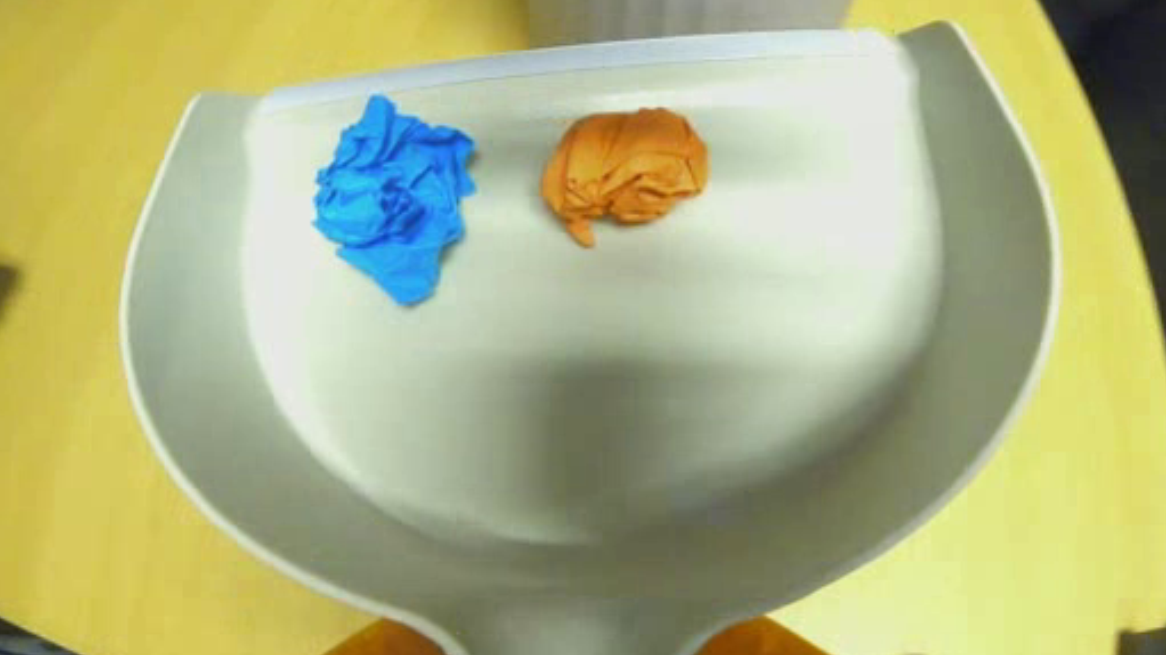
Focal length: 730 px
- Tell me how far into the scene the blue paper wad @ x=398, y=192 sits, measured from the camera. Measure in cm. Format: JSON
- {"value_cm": 16.4}
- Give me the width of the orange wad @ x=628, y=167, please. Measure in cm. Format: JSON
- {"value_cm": 3.8}
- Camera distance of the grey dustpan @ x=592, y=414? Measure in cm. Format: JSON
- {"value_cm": 14.9}
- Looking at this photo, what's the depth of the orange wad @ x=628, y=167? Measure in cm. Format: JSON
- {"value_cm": 15.4}
